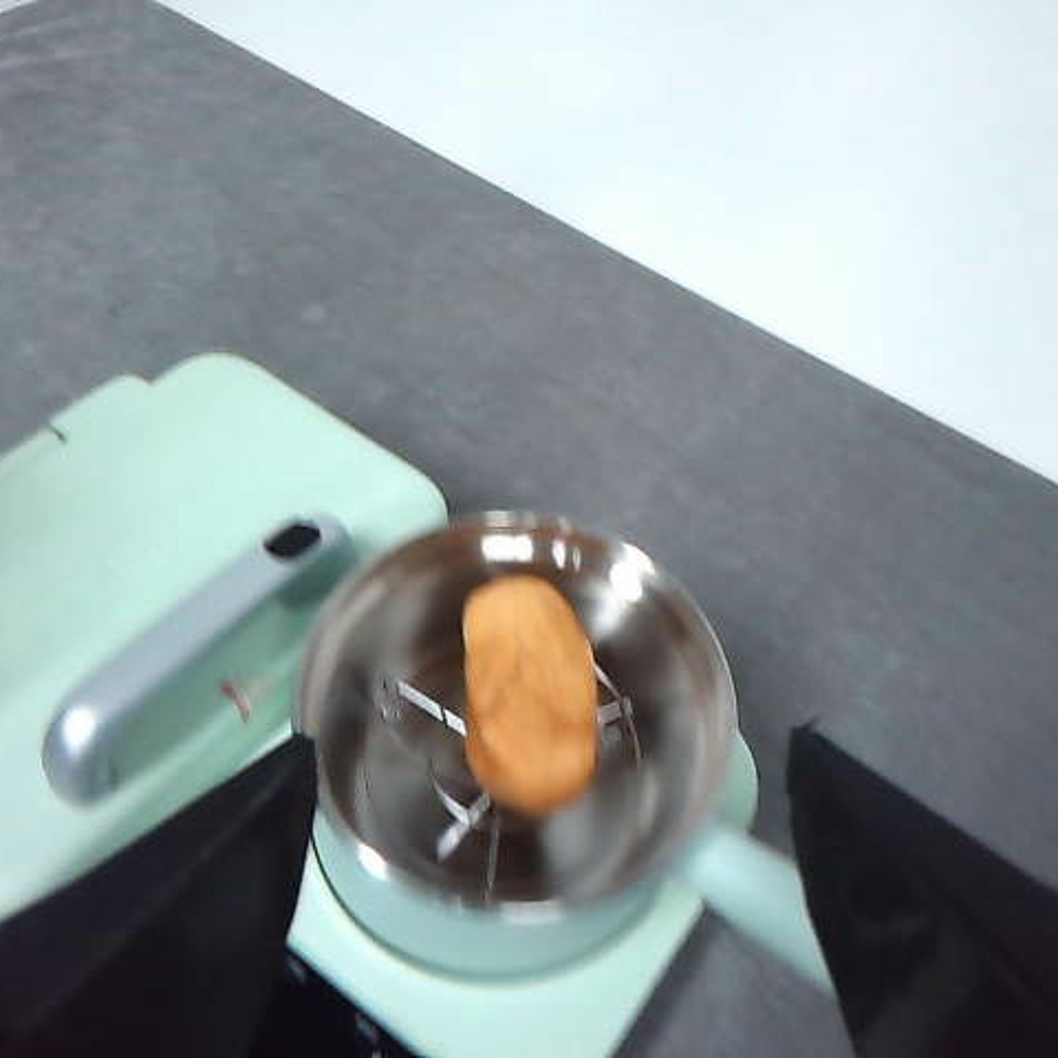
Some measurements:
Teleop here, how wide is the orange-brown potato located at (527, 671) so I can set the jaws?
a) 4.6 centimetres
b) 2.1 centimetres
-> a
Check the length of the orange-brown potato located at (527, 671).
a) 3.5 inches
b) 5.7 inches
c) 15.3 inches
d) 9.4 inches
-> a
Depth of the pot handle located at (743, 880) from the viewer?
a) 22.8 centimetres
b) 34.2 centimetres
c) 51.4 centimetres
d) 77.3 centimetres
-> b
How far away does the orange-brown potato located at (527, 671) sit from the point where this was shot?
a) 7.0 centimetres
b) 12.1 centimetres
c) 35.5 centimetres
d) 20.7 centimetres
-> c
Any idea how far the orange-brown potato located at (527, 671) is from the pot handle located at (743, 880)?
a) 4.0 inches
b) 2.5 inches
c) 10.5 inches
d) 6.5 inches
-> a
